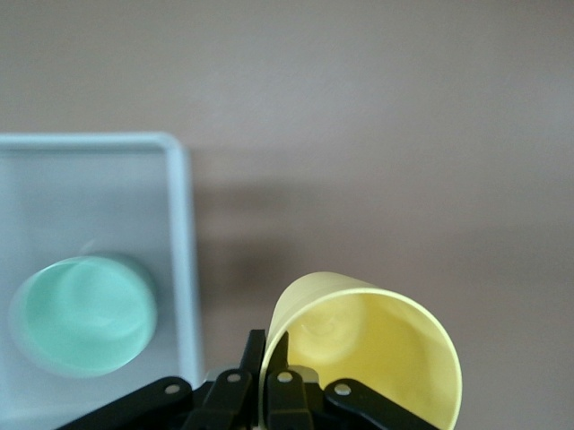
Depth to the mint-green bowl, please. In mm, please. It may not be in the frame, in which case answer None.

378

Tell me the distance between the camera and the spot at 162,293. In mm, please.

385

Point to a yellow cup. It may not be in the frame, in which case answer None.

377,340

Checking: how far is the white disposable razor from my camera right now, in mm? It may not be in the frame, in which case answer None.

None

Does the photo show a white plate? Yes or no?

No

